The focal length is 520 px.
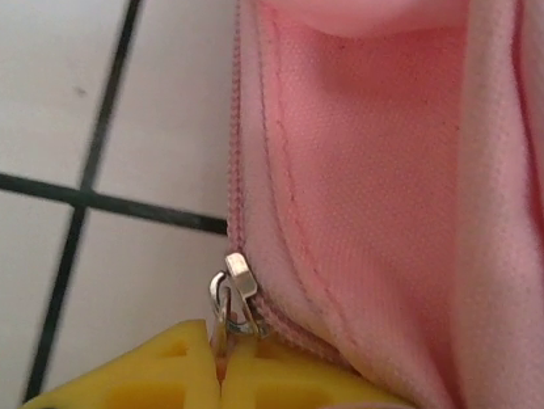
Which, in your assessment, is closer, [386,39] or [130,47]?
[386,39]

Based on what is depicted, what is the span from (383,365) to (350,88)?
3.9 centimetres

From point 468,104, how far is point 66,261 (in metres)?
0.087

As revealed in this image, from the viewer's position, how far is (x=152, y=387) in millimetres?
73

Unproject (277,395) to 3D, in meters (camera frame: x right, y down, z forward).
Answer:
(0.001, 0.026, 0.075)

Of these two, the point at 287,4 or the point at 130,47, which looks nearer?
the point at 287,4

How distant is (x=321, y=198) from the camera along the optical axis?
3.05 inches

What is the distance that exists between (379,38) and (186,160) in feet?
0.190

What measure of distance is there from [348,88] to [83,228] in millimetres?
68

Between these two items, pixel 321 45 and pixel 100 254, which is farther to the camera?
pixel 100 254

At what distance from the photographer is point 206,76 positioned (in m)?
0.125

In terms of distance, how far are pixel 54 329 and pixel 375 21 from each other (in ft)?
0.288

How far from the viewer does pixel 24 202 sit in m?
0.111

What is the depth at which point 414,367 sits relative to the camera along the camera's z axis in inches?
2.67

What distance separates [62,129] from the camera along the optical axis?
116 mm

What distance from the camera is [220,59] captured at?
0.415 ft

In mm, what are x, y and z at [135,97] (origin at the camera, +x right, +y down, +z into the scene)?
(-33, -26, 121)

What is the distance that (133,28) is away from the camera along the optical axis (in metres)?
0.124

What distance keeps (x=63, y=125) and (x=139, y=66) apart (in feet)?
0.076

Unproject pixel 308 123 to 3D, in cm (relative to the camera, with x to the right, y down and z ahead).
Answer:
(0.5, -1.2, 7.9)

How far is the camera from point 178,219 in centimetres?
11.8
